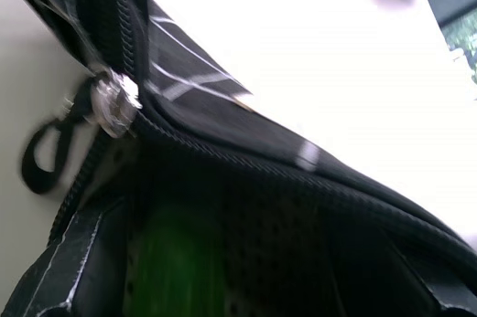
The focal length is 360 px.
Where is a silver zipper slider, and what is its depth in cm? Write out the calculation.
Location: (114, 92)
Edges: (101, 125), (127, 76)
Size in the image = sqrt((127 - 101)^2 + (125 - 76)^2) = 55 px
Physical size ≈ 1.1 cm
Distance from the camera = focal length * physical size / size in the image = 360 * 1.1 / 55 = 7.2 cm
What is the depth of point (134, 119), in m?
0.069
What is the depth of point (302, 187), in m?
0.068
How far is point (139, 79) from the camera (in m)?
0.073
